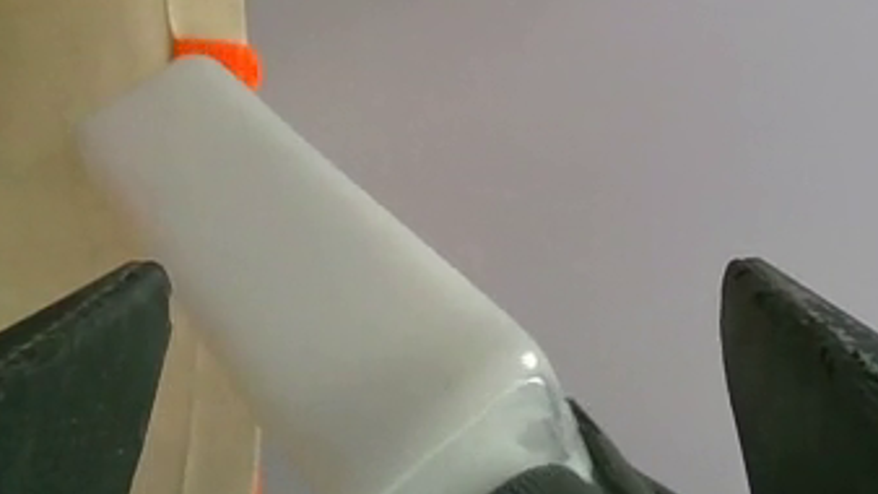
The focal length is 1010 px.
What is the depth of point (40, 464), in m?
0.104
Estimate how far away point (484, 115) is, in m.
0.759
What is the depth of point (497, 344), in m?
0.177
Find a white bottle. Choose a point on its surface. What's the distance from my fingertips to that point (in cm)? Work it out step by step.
Where the fingertips would meet: at (442, 280), depth ≈ 14.8 cm
White bottle: at (409, 399), depth ≈ 17.3 cm
Forward = object depth − fingertip depth = 17.3 − 14.8 = 2.5 cm
Right of the fingertips ≈ -0.7 cm
Down from the fingertips ≈ 2.5 cm
Distance = √(forward² + right² + down²) = √(2.5² + (-0.7)² + 2.5²) = 3.6 cm
